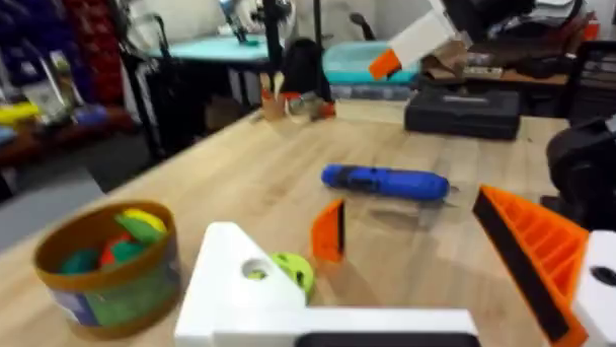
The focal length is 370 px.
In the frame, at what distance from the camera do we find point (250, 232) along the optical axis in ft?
1.782

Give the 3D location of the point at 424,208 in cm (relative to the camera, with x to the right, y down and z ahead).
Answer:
(17.8, 5.4, 56.9)

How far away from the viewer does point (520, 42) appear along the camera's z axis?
1745 mm

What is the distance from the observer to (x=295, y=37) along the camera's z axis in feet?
5.870

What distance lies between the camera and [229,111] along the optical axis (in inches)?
96.31

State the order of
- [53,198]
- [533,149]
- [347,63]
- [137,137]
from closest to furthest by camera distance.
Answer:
1. [533,149]
2. [347,63]
3. [53,198]
4. [137,137]

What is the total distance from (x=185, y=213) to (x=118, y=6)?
2.234 m

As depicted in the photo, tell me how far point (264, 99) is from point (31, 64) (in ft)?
9.533

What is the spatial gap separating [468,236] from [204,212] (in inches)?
15.76

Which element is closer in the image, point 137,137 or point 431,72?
point 431,72

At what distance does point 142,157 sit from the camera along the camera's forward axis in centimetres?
273.2

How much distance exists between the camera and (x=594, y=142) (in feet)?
1.281

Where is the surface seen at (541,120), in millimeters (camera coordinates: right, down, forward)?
(530, -121, 849)

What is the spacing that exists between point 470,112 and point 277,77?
50.6 centimetres

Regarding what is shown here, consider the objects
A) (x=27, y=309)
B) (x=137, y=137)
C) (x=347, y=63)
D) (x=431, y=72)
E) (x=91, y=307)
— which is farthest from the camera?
(x=137, y=137)

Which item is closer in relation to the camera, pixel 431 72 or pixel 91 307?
pixel 91 307

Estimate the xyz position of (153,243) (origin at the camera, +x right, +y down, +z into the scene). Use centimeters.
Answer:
(-16.6, 7.5, 39.4)

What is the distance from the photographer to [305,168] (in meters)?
0.720

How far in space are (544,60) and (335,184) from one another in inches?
61.75

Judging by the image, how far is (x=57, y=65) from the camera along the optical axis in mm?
1485

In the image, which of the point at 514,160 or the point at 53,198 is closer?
the point at 514,160

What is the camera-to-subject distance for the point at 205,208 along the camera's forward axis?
614 millimetres
